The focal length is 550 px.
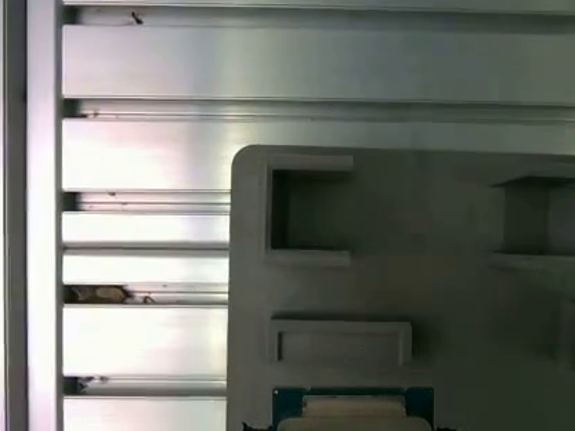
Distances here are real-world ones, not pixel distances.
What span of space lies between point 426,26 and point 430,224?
3.38 inches

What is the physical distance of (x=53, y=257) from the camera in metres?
0.239

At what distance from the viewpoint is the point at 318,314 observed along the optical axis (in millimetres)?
229

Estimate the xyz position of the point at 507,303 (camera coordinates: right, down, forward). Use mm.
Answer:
(94, 37, 226)

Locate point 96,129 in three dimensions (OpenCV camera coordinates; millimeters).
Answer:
(-81, -37, 240)

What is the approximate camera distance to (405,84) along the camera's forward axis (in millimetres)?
236

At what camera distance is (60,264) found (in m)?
0.241

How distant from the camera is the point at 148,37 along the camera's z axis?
0.240 meters

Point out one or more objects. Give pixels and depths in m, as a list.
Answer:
- grey moulded tray [460, 275]: 0.227 m

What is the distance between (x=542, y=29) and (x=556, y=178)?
80 mm

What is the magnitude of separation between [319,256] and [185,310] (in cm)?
7.6

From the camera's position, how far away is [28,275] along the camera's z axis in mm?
240

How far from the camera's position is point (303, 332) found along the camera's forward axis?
8.56 inches

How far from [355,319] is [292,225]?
48 millimetres

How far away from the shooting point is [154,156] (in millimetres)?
239
